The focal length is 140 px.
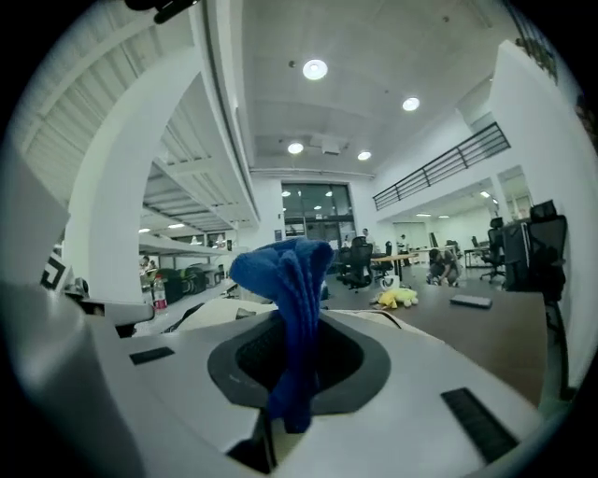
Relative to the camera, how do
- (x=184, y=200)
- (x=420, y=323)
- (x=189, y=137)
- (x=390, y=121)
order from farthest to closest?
(x=390, y=121), (x=189, y=137), (x=184, y=200), (x=420, y=323)

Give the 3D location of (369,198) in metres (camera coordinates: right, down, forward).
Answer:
(3.330, -2.103, 6.534)

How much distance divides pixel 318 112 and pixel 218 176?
4.193 metres

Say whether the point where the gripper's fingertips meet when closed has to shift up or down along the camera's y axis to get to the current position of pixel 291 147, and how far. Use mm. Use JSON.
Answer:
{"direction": "up", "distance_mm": 3403}

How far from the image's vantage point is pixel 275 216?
5.710 m

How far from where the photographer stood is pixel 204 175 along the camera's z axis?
217.2 centimetres

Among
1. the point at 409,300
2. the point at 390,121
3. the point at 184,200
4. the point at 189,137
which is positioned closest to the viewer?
the point at 409,300

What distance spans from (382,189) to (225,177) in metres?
6.595

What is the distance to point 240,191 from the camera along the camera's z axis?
2.582 m

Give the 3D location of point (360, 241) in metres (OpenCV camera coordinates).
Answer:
(0.925, 0.019, 2.190)

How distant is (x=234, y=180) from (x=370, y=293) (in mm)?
2505

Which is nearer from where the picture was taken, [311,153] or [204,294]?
[204,294]

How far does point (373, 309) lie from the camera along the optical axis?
1.707 feet

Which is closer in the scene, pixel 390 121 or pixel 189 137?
pixel 189 137

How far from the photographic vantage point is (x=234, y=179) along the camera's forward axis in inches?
84.09

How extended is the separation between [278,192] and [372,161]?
4878 mm

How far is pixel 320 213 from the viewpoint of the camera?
250.85 inches

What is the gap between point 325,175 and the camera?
627.8 centimetres

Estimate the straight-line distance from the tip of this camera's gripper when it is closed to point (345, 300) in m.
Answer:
0.675

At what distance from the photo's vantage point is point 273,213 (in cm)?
570.7

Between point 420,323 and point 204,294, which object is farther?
point 204,294

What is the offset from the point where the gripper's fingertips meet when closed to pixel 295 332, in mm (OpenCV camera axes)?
(2, 7, -25)

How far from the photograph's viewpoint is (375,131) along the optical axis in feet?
14.655

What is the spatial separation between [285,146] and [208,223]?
17.207ft

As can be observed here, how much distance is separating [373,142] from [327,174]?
2535 mm

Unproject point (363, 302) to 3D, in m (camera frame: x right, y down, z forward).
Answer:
(0.296, 0.303, 0.624)

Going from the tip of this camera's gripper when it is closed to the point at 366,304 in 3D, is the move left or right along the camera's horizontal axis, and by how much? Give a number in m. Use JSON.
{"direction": "right", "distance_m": 0.298}
